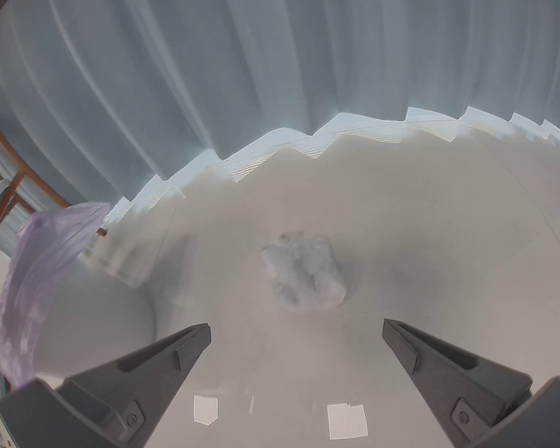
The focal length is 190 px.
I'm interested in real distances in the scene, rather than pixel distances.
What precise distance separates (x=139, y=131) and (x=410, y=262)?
60.9cm

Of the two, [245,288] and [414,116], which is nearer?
[245,288]

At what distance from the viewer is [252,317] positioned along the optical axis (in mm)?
232

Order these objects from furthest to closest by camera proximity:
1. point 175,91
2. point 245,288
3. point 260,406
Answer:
point 175,91
point 245,288
point 260,406

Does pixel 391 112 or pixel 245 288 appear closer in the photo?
pixel 245 288

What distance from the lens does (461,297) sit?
0.15m

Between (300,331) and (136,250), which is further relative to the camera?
(136,250)

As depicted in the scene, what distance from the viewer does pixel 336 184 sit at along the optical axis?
31.3 centimetres

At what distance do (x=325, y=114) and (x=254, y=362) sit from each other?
486 millimetres

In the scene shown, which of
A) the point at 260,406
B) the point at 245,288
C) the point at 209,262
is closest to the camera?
the point at 260,406

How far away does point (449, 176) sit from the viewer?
0.790 ft

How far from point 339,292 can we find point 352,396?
0.389 feet

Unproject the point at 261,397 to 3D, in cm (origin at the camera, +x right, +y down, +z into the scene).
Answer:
(-2.6, 19.9, 16.7)

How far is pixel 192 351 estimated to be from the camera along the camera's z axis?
7.0 centimetres

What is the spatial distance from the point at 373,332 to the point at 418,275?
0.09m

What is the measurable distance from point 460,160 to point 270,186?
373mm

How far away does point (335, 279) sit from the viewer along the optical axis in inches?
8.35

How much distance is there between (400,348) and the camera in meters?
0.07

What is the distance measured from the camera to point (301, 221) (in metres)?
0.29

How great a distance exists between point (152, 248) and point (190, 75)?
374 millimetres

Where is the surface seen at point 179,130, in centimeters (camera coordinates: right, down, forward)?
(-27.2, -25.1, 44.9)

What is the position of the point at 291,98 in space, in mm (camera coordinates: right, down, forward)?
(19, -275, 371)

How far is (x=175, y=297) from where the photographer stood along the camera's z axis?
0.972 feet
